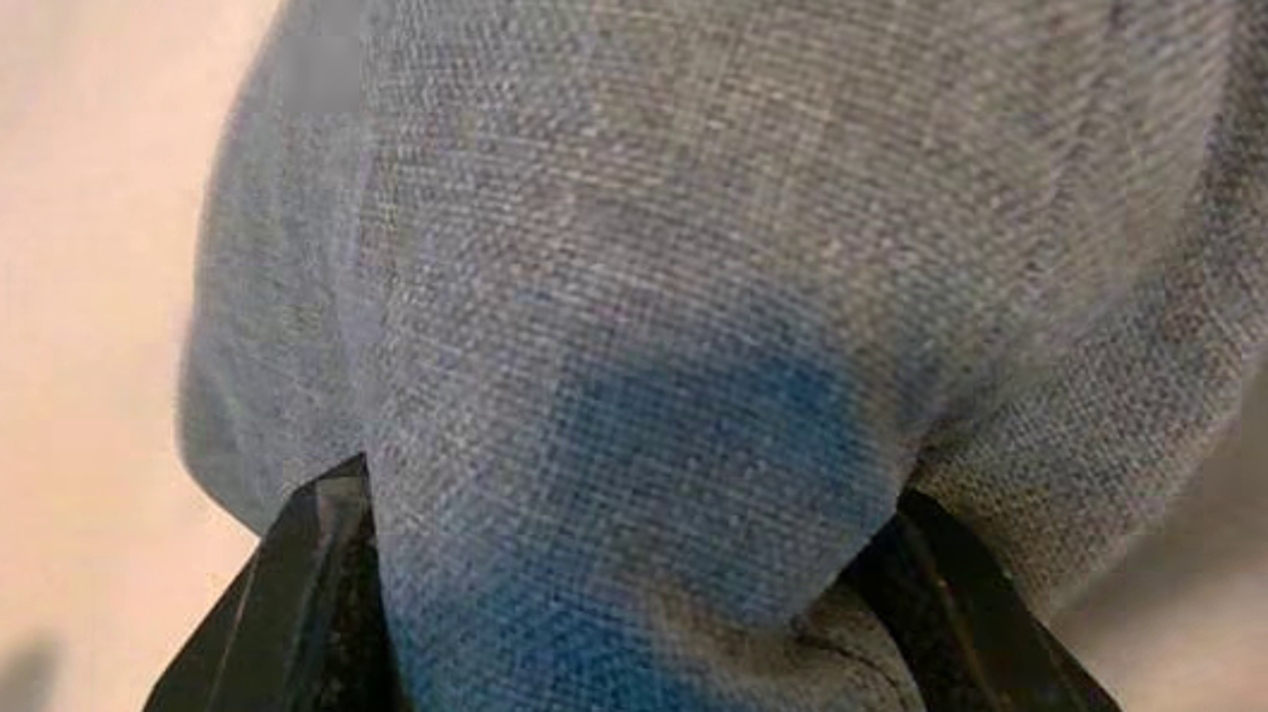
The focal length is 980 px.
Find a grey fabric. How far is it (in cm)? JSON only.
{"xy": [703, 288], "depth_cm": 6.2}
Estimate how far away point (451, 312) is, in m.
0.069
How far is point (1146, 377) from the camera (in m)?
0.085
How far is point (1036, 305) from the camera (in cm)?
6.6
